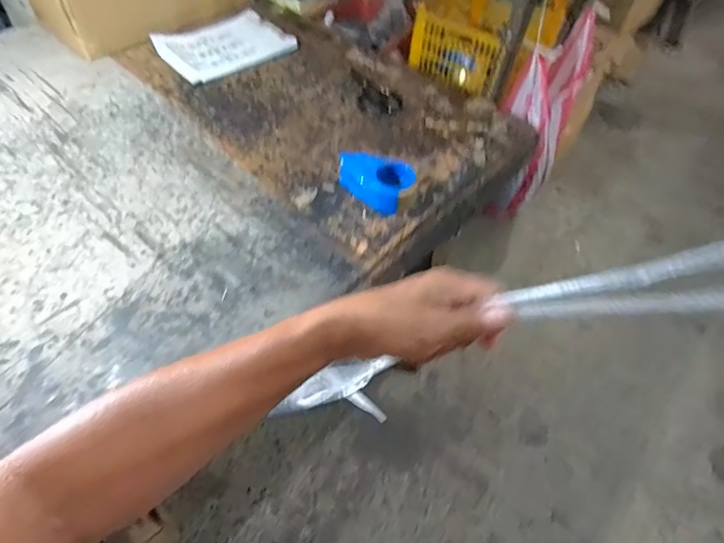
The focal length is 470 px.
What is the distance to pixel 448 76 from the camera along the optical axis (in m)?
1.328

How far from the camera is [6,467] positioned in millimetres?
261

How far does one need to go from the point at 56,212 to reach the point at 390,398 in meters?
1.086

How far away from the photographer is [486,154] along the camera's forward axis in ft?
3.332

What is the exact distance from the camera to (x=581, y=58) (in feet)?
4.132

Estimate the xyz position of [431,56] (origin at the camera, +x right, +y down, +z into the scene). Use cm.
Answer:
(19.8, -60.9, 131.8)

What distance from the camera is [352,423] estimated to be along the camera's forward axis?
1404 millimetres

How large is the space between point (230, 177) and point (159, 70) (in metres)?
0.477

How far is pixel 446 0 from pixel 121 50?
0.996m

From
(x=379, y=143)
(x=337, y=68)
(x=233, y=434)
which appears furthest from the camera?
(x=337, y=68)

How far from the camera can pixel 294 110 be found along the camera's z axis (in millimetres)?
1125

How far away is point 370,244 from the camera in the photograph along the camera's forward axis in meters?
0.864

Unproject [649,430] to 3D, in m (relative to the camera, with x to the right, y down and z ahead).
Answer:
(0.918, 0.509, 1.482)

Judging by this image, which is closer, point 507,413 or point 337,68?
point 337,68

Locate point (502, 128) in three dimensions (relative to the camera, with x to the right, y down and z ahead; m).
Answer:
(0.325, -0.332, 1.079)

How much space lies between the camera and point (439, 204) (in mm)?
927

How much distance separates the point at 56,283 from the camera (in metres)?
0.775

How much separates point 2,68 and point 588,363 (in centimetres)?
190.2

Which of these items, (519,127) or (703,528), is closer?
(519,127)

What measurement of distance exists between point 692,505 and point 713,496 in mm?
75

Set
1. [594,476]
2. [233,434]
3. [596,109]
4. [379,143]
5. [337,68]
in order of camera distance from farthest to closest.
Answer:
1. [596,109]
2. [594,476]
3. [337,68]
4. [379,143]
5. [233,434]

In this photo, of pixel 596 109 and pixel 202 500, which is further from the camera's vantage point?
pixel 596 109

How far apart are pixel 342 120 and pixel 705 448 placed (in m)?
1.474
